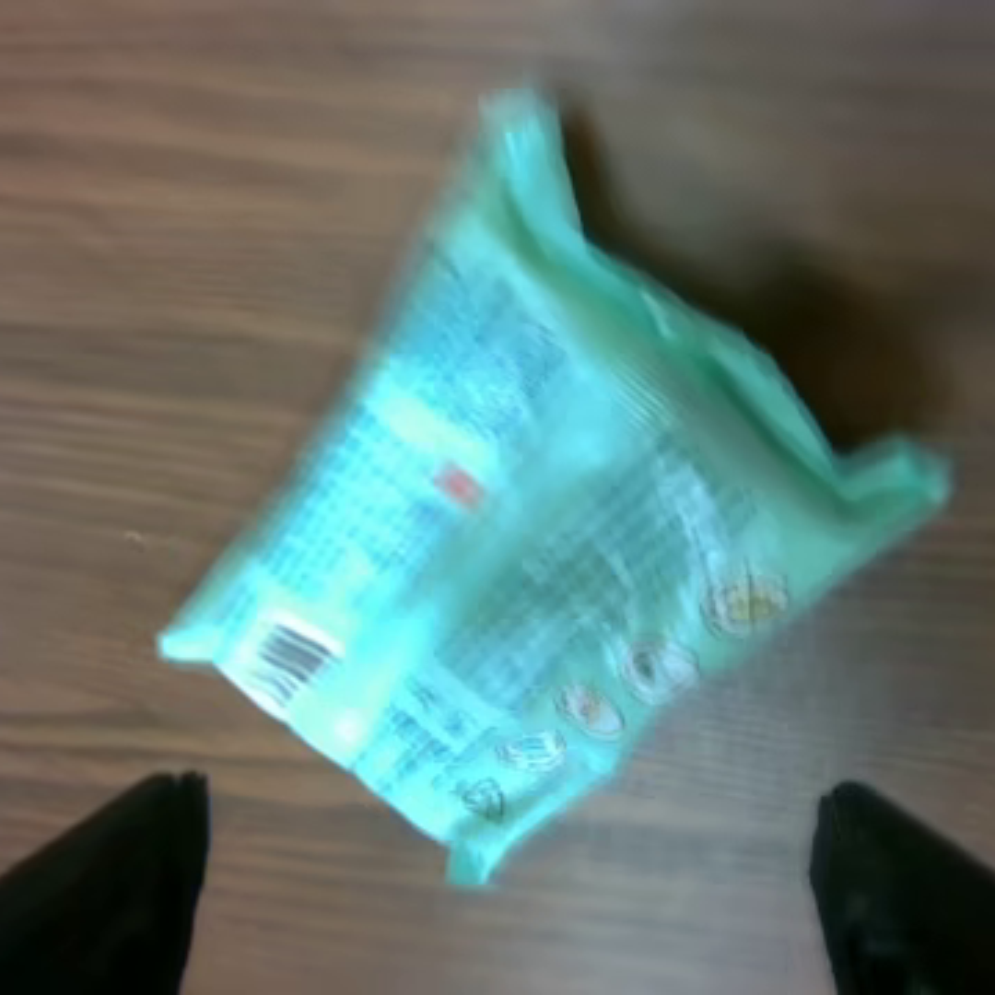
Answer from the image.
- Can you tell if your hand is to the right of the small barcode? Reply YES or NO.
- YES.
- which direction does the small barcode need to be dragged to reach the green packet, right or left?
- Right.
